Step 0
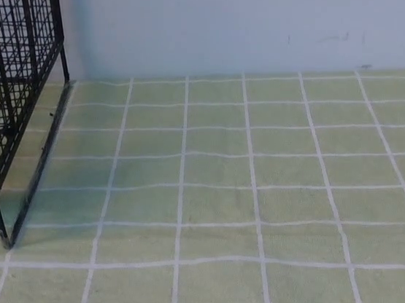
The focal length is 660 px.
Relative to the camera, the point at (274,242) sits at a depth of 42.0 cm.
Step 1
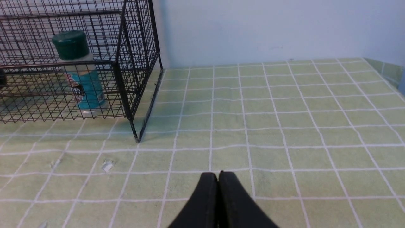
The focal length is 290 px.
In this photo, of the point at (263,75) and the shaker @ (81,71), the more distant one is the point at (263,75).
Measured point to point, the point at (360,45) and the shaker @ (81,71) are 56.2 cm apart.
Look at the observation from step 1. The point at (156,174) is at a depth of 36.2 cm.
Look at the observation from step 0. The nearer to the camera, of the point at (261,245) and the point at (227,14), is the point at (261,245).
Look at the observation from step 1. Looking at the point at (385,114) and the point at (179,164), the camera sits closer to the point at (179,164).
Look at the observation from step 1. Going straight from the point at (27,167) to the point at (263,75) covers 43.9 cm.
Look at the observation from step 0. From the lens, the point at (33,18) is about 53.4 cm away.
